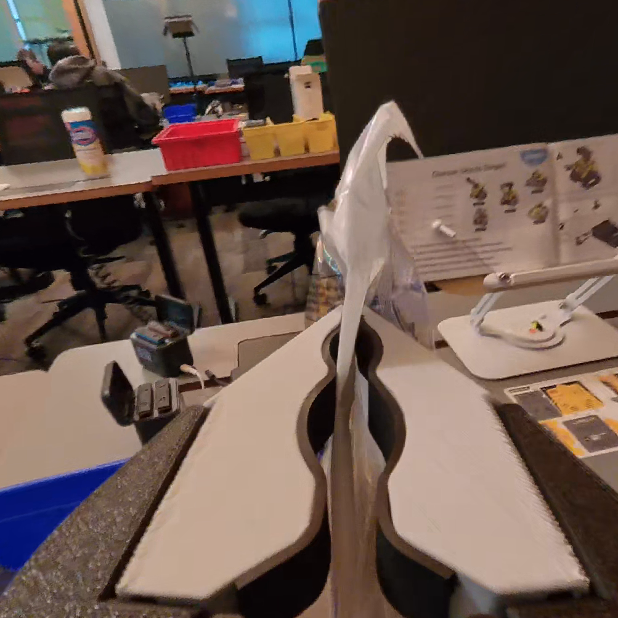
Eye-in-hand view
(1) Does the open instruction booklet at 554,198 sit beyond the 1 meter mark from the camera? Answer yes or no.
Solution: No
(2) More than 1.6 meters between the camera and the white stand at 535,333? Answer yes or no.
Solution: No
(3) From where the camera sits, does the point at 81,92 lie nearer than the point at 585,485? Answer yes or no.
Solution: No
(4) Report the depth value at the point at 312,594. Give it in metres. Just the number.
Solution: 0.071
